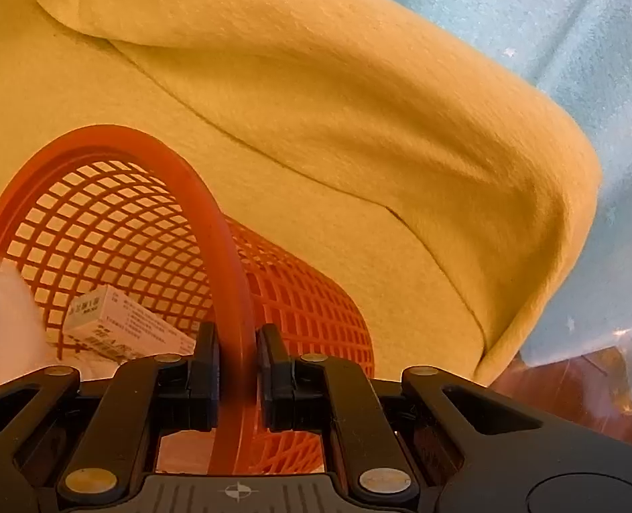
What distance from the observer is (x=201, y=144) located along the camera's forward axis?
386mm

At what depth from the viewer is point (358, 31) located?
275mm

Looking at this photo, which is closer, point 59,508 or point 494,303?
point 59,508

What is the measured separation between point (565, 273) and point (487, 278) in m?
0.07

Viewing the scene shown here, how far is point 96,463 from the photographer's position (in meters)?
0.06

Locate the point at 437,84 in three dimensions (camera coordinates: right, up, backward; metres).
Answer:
(0.073, 0.098, -0.273)

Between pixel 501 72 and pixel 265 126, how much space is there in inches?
7.29

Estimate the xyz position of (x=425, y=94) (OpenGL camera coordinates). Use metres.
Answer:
(0.067, 0.093, -0.280)

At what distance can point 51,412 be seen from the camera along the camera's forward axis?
0.07 meters

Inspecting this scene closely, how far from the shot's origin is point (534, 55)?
1.260 feet

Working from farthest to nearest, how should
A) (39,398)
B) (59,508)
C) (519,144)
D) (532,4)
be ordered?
(532,4), (519,144), (39,398), (59,508)

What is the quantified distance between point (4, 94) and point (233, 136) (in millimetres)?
215

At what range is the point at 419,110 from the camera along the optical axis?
0.29 metres

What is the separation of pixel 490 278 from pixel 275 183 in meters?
0.19

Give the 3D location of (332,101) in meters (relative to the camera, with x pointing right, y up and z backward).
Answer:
(0.013, 0.105, -0.330)

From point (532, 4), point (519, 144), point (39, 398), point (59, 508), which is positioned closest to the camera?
point (59, 508)

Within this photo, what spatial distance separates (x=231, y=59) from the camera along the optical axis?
34.4cm

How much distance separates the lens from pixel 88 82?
38.4 centimetres

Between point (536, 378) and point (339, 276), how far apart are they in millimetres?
598

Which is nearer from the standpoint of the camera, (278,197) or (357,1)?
(357,1)

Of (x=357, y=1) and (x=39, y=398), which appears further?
(x=357, y=1)

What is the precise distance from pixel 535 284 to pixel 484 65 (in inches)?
6.27

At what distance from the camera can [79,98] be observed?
0.38 m
